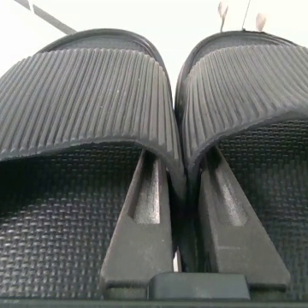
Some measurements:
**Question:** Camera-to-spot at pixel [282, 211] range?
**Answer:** approx. 10.7 cm

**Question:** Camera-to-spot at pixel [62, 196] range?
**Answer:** approx. 10.8 cm

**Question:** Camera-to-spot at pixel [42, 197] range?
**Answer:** approx. 10.6 cm

